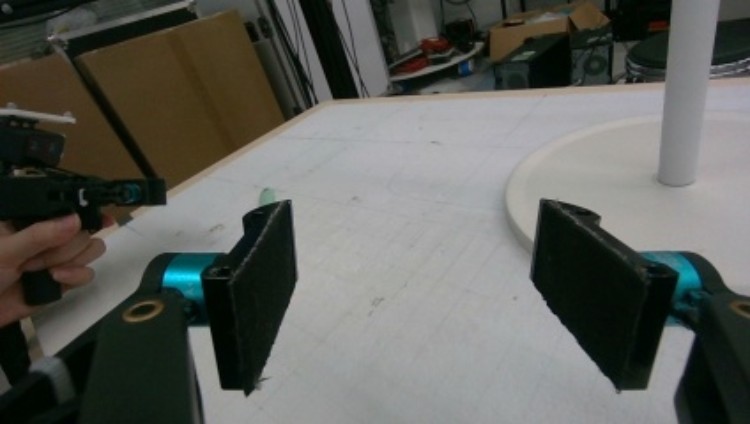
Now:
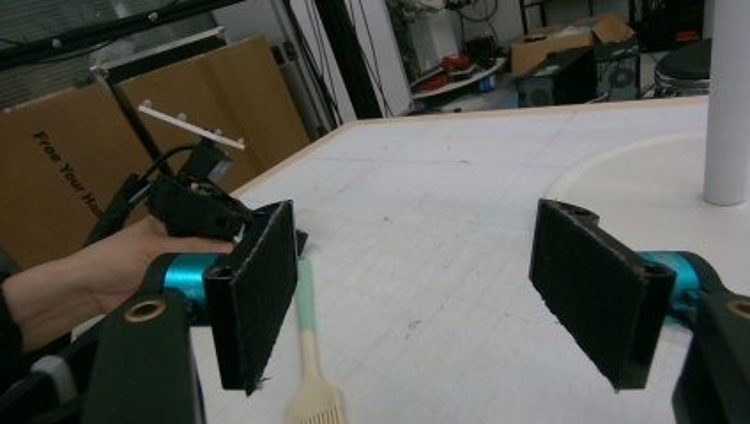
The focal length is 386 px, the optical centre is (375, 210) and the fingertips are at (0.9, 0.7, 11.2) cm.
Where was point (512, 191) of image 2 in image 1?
[479, 171]
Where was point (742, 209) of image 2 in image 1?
[692, 189]
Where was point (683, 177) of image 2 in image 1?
[640, 159]
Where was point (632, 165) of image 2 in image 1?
[595, 147]
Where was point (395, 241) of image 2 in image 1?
[363, 220]
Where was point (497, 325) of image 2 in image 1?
[459, 302]
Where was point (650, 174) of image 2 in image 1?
[611, 155]
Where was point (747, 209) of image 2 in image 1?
[696, 189]
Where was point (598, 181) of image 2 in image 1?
[563, 162]
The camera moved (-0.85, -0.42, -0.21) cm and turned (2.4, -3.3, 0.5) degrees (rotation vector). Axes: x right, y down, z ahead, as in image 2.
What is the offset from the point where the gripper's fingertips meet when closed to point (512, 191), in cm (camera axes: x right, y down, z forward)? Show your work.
In image 1: (479, 171)
Lens distortion: small
With the camera's turn undone = (479, 171) rotated by (-2.4, 3.3, -0.5) degrees = (503, 186)
Shift in x = 503 - 512 = -9 px, too small to triangulate
Estimated depth ≈ 34.0 cm
Right of the camera = (x - centre x) * depth / focal length = (512 - 375) * 34.0 / 386 = 12.1 cm
Down from the camera = (y - centre y) * depth / focal length = (191 - 210) * 34.0 / 386 = -1.7 cm
From the fingertips = (right, down, depth) - fingertips = (12.1, -1.7, 34.0) - (0.9, 0.7, 11.2) = (11.2, -2.4, 22.8) cm
Between the fingers? no
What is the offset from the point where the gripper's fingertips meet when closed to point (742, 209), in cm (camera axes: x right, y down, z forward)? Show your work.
In image 1: (692, 189)
Lens distortion: small, but the parallax is too slight for a reliable depth
Estimated depth ≈ 21.9 cm
Right of the camera ≈ 21.0 cm
Down from the camera ≈ -0.1 cm
From the fingertips = (right, down, depth) - fingertips = (21.0, -0.1, 21.9) - (0.9, 0.7, 11.2) = (20.1, -0.8, 10.7) cm
Between the fingers? no
